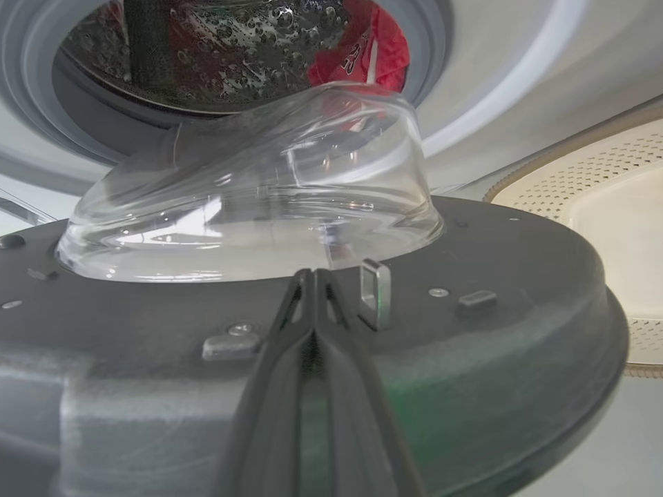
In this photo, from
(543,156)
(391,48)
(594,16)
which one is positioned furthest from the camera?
(543,156)

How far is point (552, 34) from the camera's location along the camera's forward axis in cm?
22.6

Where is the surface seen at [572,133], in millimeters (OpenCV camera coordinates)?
(234, -112, 357)

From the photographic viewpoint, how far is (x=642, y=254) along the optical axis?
41.8 cm

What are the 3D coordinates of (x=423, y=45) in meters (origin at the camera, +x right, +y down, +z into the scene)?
(0.057, -0.128, 0.228)

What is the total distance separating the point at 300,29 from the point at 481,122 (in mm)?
245

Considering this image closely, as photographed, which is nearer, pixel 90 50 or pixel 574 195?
pixel 90 50

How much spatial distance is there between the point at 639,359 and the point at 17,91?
0.650 metres

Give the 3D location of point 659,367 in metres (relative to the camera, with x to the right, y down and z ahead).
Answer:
(0.355, 0.129, 0.376)

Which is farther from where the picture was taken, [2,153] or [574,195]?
[574,195]

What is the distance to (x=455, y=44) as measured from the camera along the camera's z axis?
0.234 meters

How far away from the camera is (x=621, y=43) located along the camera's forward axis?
8.78 inches

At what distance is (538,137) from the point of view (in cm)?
35.9

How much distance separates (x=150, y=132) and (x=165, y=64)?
0.101 meters

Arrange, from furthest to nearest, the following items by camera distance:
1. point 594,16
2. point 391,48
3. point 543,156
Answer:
point 543,156
point 391,48
point 594,16

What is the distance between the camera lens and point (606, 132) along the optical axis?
1.088 feet

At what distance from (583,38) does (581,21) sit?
0.015m

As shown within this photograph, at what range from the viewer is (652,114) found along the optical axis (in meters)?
0.300

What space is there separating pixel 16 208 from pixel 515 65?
0.482 meters

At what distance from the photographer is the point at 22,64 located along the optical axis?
199 mm

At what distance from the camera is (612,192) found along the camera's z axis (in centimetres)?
39.8

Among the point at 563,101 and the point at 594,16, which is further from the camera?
the point at 563,101

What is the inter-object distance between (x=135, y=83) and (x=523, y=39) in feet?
1.166
